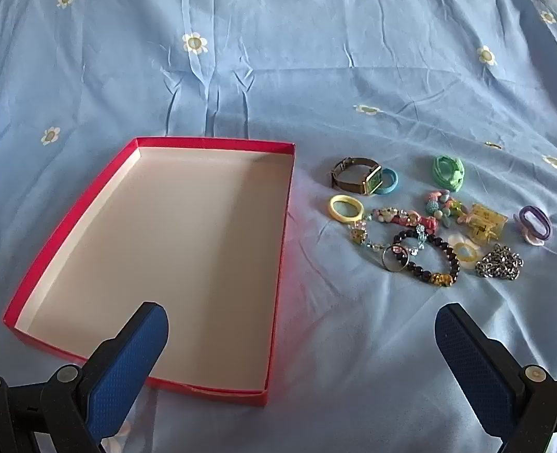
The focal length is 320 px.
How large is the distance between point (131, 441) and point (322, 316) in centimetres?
15.8

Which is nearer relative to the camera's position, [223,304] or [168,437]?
[168,437]

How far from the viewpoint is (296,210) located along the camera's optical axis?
1.042 feet

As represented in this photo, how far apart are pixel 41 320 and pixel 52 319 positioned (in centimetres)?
1.1

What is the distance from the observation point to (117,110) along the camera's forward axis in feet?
1.624

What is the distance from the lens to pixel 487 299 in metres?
0.208

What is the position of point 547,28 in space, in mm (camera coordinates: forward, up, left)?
(454, 485, -652)

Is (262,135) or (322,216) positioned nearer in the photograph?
(322,216)

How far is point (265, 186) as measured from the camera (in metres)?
0.345

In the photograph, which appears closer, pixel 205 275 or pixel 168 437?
pixel 168 437

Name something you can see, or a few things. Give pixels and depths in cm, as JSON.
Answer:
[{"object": "red box", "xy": [275, 267], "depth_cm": 26.1}]

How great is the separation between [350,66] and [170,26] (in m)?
0.337

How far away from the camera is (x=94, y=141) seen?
1.530ft

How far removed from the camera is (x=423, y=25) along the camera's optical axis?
50.7cm

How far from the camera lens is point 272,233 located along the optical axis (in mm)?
291

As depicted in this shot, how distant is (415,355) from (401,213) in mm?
145

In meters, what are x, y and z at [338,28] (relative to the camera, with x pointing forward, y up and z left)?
(0.518, 0.377, -0.108)

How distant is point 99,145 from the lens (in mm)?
460
